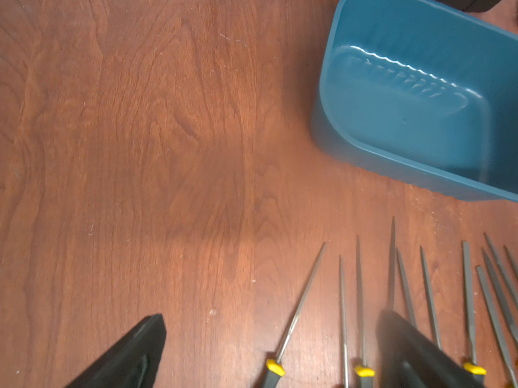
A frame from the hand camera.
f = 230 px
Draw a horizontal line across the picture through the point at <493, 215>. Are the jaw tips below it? yes
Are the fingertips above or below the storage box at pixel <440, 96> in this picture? below
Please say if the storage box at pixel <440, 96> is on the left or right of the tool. right
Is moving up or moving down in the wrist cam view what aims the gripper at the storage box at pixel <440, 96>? up
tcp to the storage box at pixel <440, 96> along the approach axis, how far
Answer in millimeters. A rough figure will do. approx. 240 mm
